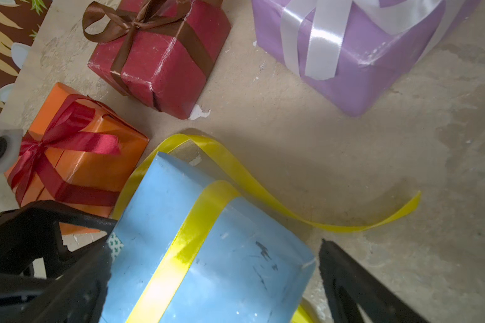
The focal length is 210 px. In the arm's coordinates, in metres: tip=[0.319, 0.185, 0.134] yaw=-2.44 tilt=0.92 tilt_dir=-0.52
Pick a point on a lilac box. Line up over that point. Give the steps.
Lilac box: at (377, 56)
Spot straight below the gripper: (243, 247)
Offset right in the picture ≈ 0.093 m
Offset up in the picture ≈ 0.105 m
Picture right, in the arm's axes = (cos(yaw), sin(yaw)) = (cos(-2.44), sin(-2.44)) = (-0.764, -0.645)
Picture up, in the arm's axes = (-sin(yaw), cos(yaw)) = (0.645, -0.764)
Move = offset right × picture right + offset up × picture up = 0.093 × (-0.764, -0.645) + 0.105 × (0.645, -0.764) = (-0.003, -0.140) m
New position = tip + move = (0.319, 0.185) + (-0.003, -0.140) = (0.316, 0.045) m
Distance to move = √((-0.003)² + (-0.140)²) = 0.140 m
Already lined up (within 0.02 m)? 0.140 ≥ 0.02, so no
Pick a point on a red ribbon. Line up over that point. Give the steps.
Red ribbon: at (63, 135)
Spot straight below the gripper: (243, 247)
Offset right in the picture ≈ -0.200 m
Offset up in the picture ≈ 0.095 m
Picture right, in the arm's axes = (cos(yaw), sin(yaw)) = (cos(-2.44), sin(-2.44)) = (-0.764, -0.645)
Picture up, in the arm's axes = (-sin(yaw), cos(yaw)) = (0.645, -0.764)
Move = offset right × picture right + offset up × picture up = -0.200 × (-0.764, -0.645) + 0.095 × (0.645, -0.764) = (0.214, 0.056) m
New position = tip + move = (0.319, 0.185) + (0.214, 0.056) = (0.533, 0.241) m
Distance to move = √(0.214² + 0.056²) = 0.221 m
Already lined up (within 0.02 m)? 0.221 ≥ 0.02, so no
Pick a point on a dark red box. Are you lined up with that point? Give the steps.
Dark red box: at (162, 75)
Spot straight below the gripper: (243, 247)
Offset right in the picture ≈ -0.082 m
Offset up in the picture ≈ 0.145 m
Picture right, in the arm's axes = (cos(yaw), sin(yaw)) = (cos(-2.44), sin(-2.44)) = (-0.764, -0.645)
Picture up, in the arm's axes = (-sin(yaw), cos(yaw)) = (0.645, -0.764)
Move = offset right × picture right + offset up × picture up = -0.082 × (-0.764, -0.645) + 0.145 × (0.645, -0.764) = (0.156, -0.058) m
New position = tip + move = (0.319, 0.185) + (0.156, -0.058) = (0.475, 0.127) m
Distance to move = √(0.156² + (-0.058)²) = 0.166 m
Lined up (within 0.02 m)? 0.166 ≥ 0.02, so no
